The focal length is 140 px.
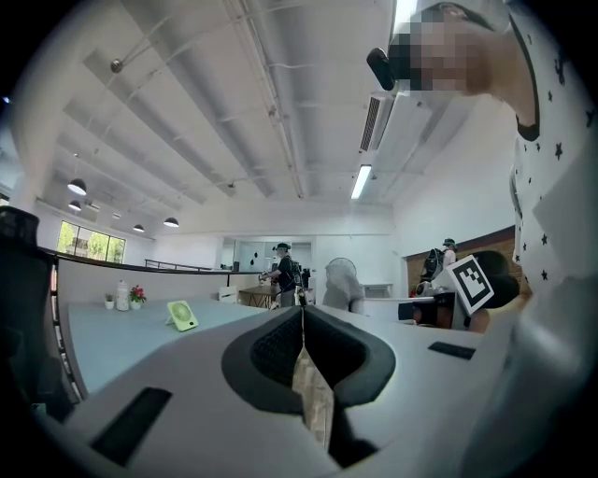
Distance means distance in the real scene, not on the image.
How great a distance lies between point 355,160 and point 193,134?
359.5cm

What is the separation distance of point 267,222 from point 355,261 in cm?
305.1

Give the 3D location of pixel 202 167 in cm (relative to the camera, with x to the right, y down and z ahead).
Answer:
(-270.8, -193.5, 319.8)

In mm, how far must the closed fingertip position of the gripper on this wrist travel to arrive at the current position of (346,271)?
87

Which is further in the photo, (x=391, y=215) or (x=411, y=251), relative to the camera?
(x=391, y=215)

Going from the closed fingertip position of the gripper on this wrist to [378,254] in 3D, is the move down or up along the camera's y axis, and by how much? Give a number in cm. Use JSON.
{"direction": "down", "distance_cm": 45.7}

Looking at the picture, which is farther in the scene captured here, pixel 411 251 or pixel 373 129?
pixel 411 251

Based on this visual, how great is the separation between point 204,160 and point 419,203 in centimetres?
548.1

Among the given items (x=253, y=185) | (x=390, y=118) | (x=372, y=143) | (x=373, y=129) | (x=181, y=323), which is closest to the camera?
(x=181, y=323)

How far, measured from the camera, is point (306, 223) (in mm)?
4405

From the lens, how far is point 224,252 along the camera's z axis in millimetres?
5404

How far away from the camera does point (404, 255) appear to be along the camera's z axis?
11.166 ft

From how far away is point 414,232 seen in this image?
2.966 m

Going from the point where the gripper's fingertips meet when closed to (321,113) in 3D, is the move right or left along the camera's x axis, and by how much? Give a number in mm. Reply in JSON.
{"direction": "right", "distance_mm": 349}

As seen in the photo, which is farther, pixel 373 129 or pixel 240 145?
pixel 240 145

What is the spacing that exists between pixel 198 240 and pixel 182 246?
2.518 ft

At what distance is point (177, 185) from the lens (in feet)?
11.853

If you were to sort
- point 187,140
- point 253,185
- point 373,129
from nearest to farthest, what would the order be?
point 373,129
point 187,140
point 253,185

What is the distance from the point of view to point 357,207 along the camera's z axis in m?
4.221

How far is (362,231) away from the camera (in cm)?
404.0

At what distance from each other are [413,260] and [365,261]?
4.349ft

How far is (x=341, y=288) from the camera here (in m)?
0.165

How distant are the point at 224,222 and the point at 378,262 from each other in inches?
208.75

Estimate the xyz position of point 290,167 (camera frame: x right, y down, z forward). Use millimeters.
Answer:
(-238, -1649, 3113)

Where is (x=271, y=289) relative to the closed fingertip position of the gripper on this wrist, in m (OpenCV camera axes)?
(-0.520, 0.886, 2.278)

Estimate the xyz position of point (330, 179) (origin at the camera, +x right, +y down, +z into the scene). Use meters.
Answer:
(0.815, -1.566, 3.613)

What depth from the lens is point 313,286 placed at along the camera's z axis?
4461 mm
